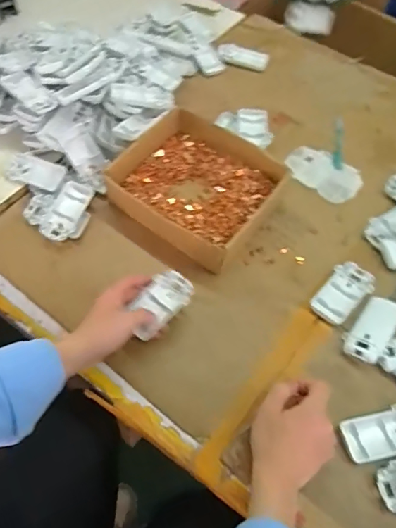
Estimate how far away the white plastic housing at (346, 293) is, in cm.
61.1
